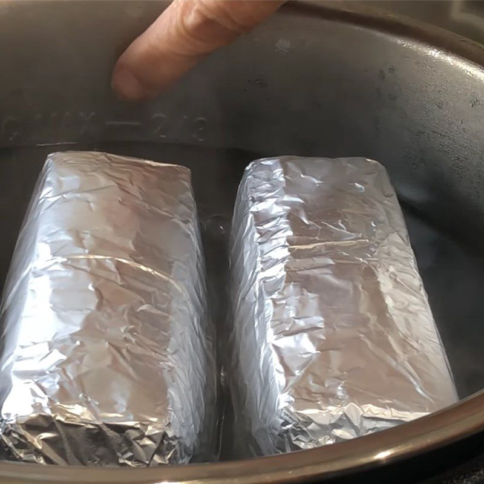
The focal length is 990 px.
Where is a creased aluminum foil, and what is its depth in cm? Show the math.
Pixel: (327, 309)
Opposite edges: (310, 159), (341, 440)
Span in the image = √((341 - 310)² + (440 - 159)²) = 283 px
Actual span ≈ 9.5 cm
Distance = focal length · actual span / span in the image = 990 · 9.5 / 283 = 33.2 cm
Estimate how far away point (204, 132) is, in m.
0.444
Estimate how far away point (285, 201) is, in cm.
36.6
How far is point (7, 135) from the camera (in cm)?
43.4
